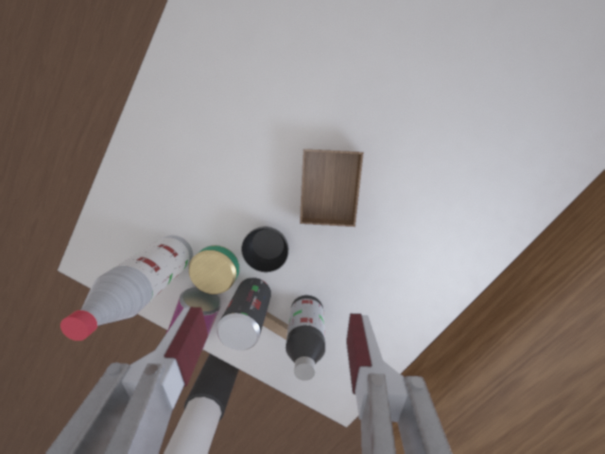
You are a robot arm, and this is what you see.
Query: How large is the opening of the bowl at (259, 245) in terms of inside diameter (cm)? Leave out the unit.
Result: 7.9
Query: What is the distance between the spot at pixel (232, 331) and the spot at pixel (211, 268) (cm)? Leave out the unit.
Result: 12.1
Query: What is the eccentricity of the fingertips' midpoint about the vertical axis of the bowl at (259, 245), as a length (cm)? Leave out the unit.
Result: 10.1
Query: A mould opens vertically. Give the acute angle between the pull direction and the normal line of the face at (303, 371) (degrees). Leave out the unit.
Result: 0
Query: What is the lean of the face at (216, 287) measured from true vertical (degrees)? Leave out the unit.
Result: 89
